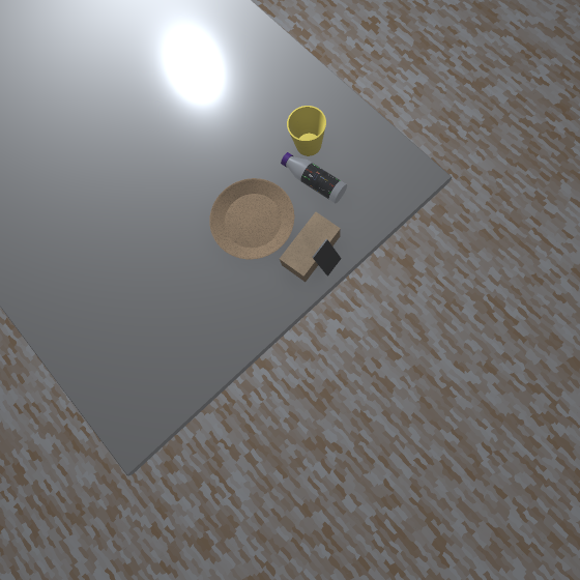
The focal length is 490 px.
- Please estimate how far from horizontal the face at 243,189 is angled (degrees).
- 26°
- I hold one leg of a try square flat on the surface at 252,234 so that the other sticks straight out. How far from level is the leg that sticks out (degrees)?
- 90°
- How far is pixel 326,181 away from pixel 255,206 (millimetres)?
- 172 mm
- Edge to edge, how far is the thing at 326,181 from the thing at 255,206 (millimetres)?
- 38 mm
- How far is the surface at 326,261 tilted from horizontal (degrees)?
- 62°
